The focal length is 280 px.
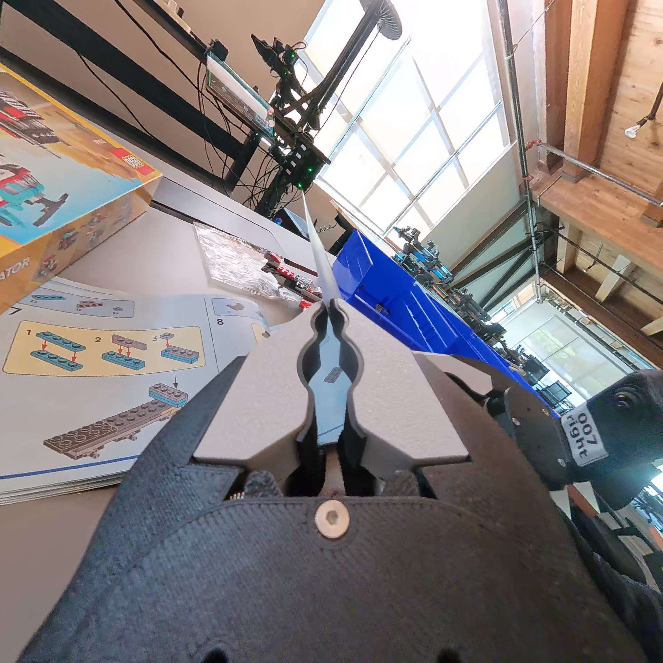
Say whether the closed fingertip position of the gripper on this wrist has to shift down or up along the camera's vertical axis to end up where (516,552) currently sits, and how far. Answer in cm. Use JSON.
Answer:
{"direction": "down", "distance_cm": 5.3}

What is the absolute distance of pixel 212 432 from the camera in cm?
7.0

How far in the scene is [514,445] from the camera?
67mm

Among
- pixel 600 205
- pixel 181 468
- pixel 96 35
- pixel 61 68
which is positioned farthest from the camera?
pixel 600 205

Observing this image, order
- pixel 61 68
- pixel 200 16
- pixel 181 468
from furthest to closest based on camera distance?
pixel 200 16, pixel 61 68, pixel 181 468

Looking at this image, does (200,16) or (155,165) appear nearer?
(155,165)

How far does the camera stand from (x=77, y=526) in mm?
112

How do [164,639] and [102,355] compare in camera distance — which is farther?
[102,355]

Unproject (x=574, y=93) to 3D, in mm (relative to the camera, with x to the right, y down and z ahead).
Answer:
(2632, -2580, 3018)

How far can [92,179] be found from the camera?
0.201 m

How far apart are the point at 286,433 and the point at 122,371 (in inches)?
5.73

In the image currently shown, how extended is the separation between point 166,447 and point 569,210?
595.7 cm

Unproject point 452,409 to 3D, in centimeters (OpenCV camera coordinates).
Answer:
(3.3, 2.1, 7.6)

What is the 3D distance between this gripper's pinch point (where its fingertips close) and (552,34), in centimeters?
442.4

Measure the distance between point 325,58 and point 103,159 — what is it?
9.160 feet

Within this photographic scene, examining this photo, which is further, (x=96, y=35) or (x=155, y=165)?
(x=96, y=35)

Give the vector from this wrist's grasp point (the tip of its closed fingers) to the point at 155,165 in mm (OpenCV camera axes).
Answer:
(-260, -229, 258)

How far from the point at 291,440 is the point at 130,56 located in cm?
249.7

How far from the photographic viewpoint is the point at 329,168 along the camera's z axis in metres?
2.916

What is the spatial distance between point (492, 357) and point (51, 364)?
0.755 meters

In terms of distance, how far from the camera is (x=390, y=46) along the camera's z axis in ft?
7.766

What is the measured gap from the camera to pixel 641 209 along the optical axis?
379.7cm

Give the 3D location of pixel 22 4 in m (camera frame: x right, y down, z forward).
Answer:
(-1.304, -1.381, 1.174)

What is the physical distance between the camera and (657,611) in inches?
9.02

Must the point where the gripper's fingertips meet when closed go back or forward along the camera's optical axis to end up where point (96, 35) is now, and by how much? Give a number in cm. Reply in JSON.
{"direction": "forward", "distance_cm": 117.3}

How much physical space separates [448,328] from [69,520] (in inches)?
20.72

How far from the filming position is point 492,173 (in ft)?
13.670
